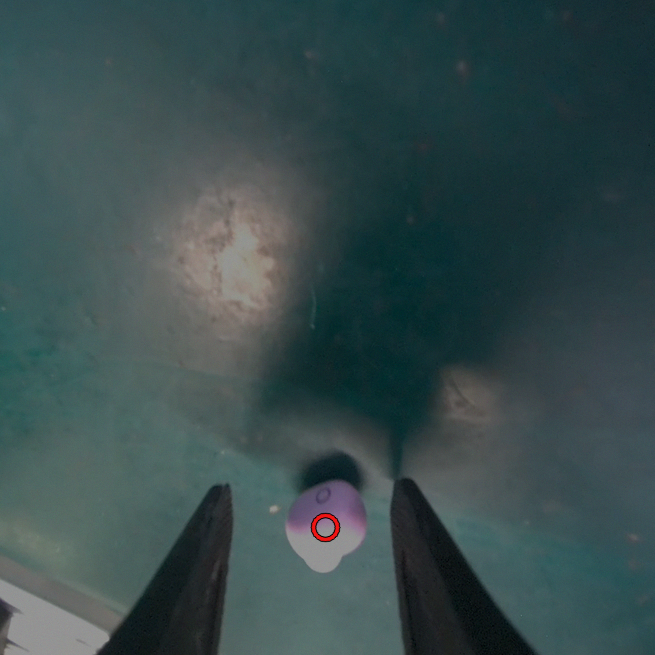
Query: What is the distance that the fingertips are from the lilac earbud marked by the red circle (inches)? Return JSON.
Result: {"estimate_in": 0.4}
